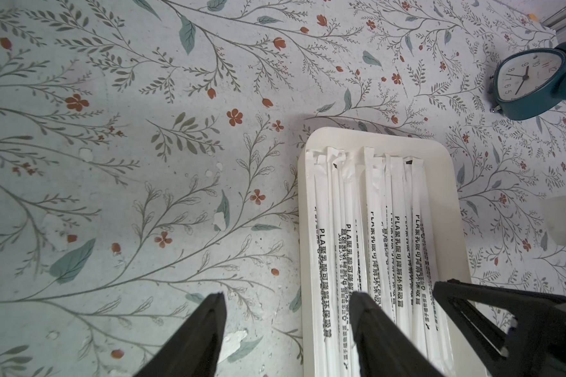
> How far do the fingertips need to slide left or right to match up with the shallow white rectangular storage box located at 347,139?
right 2.0 inches
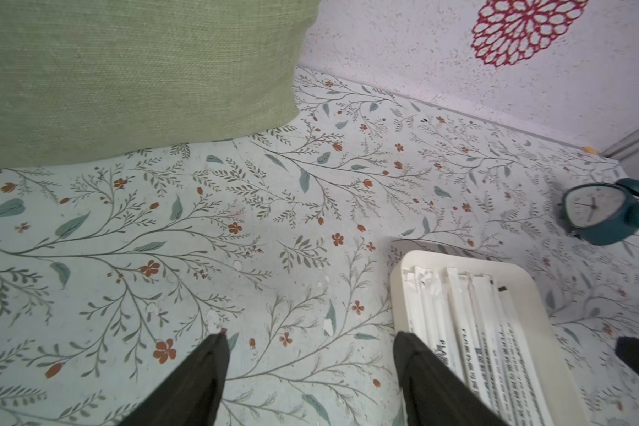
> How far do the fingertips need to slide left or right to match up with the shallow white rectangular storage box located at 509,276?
right 9.7 inches
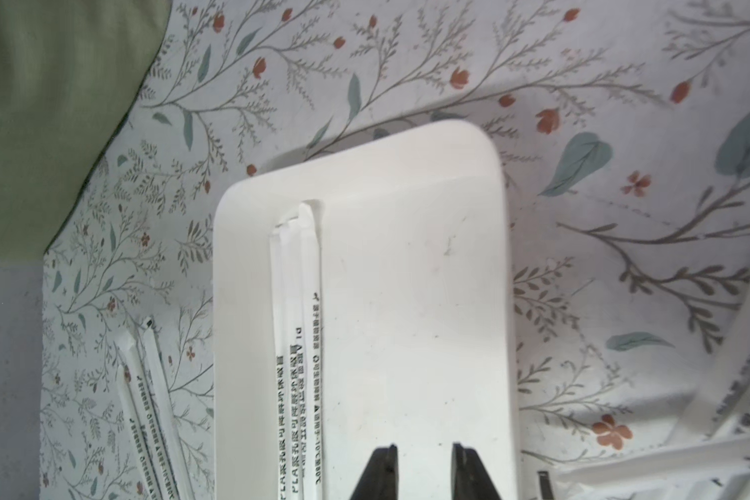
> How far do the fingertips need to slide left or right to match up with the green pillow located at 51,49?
left 12.1 inches
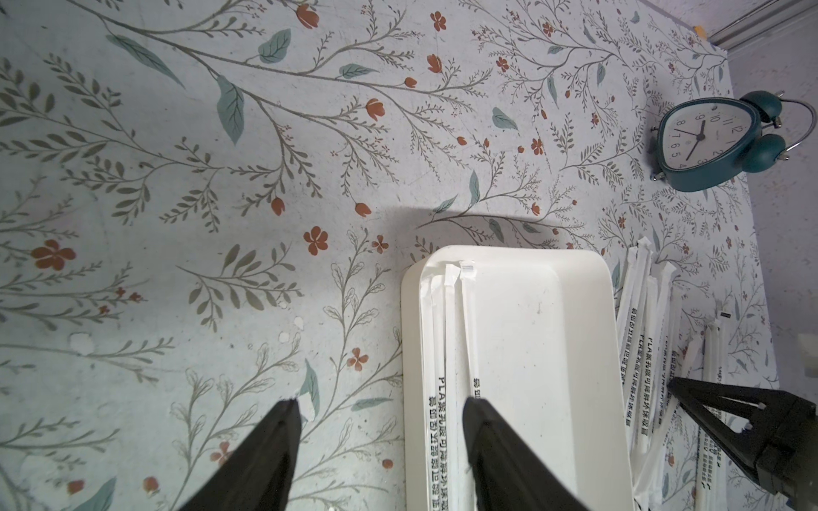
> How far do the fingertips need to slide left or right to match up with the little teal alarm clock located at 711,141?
right 14.0 inches
